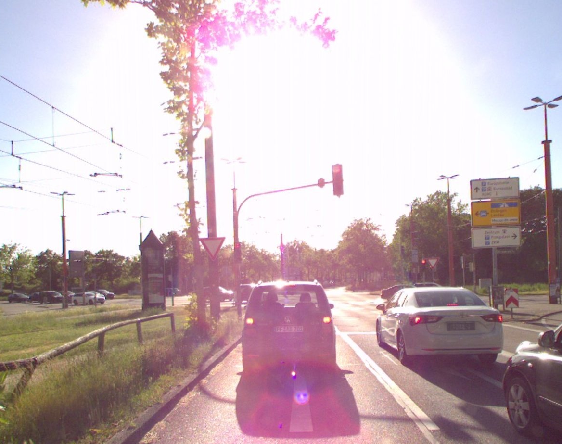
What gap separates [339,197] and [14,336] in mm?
12387

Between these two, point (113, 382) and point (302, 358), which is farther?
point (302, 358)

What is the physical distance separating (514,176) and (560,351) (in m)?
20.4

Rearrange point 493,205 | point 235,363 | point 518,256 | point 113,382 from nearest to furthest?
point 113,382 < point 235,363 < point 493,205 < point 518,256

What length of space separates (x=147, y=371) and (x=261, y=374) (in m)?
1.91

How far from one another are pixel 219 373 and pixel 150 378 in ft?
7.61

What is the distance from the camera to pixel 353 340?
40.9 ft

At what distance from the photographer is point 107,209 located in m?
21.6

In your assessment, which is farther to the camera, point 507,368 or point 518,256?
point 518,256

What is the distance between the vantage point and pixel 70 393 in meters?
5.02

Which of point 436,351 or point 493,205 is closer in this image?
point 436,351

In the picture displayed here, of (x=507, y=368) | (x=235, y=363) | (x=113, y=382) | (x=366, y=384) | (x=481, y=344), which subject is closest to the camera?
(x=507, y=368)

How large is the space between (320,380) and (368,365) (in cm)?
162

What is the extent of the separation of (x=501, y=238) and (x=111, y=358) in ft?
64.6

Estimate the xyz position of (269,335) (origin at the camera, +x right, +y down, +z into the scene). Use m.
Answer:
(-0.21, 1.98, 8.01)

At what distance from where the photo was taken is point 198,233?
12806 mm

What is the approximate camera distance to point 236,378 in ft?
24.9

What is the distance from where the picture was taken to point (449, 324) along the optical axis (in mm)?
8081

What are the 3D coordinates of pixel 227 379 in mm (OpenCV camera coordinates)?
(-893, 2571, 7436)

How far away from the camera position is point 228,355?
1012cm

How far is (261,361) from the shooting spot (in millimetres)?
7942

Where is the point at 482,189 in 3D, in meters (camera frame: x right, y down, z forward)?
(9.55, -1.44, 22.52)

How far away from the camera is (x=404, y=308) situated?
8.79m
